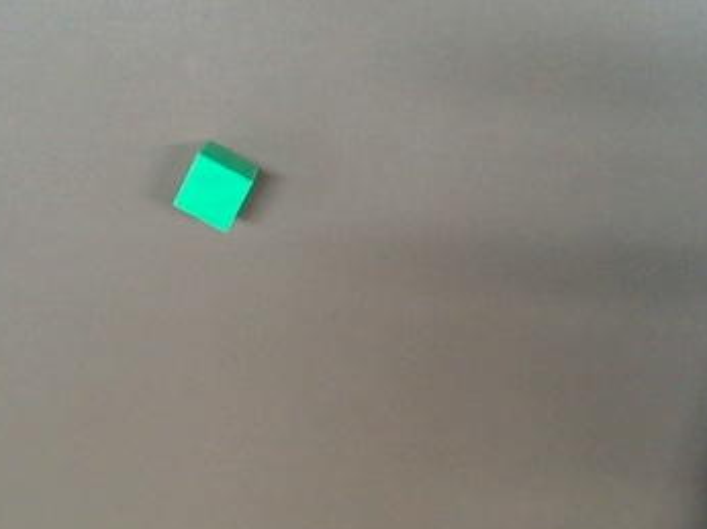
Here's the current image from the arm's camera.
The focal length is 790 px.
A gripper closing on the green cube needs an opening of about 3.6 centimeters.
